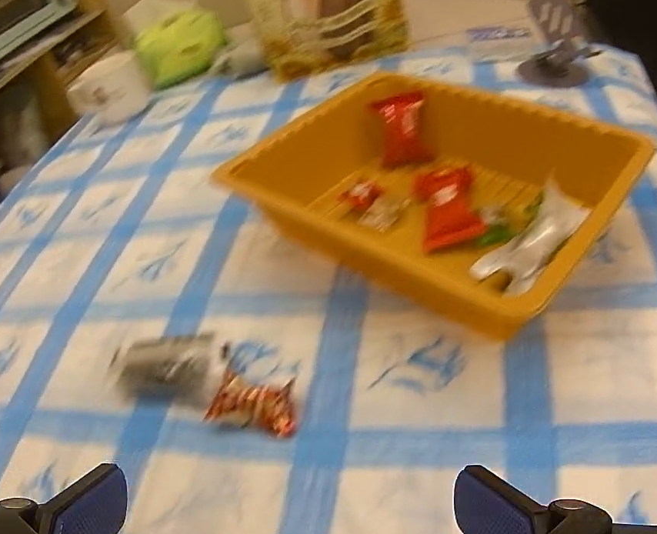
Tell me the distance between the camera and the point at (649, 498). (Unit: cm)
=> 24.7
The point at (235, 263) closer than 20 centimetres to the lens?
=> Nope.
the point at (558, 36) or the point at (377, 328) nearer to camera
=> point at (377, 328)
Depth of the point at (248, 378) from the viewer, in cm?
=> 36.4
